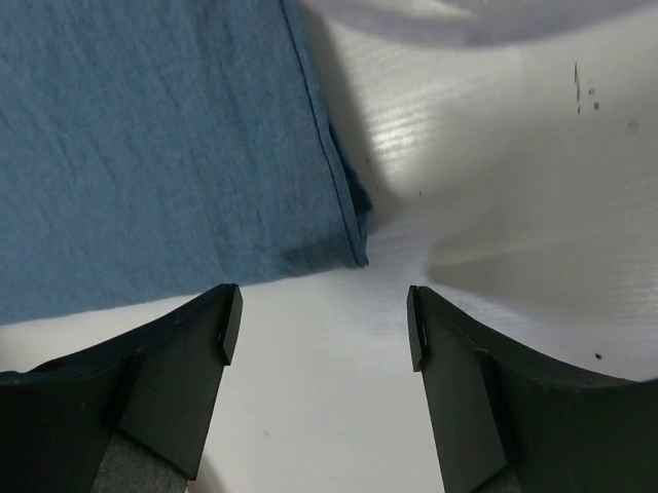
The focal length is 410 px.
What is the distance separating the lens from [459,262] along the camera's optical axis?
0.483 ft

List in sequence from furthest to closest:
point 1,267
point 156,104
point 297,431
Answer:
point 1,267, point 297,431, point 156,104

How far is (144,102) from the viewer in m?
0.18

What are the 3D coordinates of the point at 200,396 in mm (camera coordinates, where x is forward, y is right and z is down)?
(115, -39, 44)

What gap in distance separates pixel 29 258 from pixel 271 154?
8.62 inches

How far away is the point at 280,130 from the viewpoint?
0.516 ft

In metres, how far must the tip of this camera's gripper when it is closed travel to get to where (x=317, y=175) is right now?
0.05

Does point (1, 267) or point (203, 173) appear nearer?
point (203, 173)

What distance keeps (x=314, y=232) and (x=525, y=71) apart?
9.4cm

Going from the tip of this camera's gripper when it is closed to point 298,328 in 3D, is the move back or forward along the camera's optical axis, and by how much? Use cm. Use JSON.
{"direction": "forward", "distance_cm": 4.5}

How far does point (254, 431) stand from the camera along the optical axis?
0.24m

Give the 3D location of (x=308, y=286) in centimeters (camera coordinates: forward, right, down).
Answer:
(18.2, -1.3, 1.9)

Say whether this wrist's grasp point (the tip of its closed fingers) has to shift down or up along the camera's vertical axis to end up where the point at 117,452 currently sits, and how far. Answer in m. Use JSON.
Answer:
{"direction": "down", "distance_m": 0.020}

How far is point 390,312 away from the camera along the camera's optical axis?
168 mm

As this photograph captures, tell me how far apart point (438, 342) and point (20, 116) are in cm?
24.8

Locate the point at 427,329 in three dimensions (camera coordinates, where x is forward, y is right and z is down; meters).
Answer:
(0.128, 0.028, 0.027)

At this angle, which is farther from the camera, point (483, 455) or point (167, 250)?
point (167, 250)

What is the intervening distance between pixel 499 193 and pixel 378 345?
3.28 inches

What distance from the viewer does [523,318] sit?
144 mm

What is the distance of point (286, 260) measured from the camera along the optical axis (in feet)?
0.59

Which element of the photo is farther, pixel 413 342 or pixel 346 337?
pixel 346 337

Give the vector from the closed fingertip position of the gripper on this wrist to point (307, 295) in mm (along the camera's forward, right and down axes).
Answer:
(35, -8, 5)

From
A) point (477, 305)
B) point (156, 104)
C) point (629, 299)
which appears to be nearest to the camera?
point (629, 299)

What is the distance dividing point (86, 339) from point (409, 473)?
244 mm

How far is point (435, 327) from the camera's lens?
11.6cm

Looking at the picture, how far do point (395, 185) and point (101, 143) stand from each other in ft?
0.50

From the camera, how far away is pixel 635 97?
10.9 cm
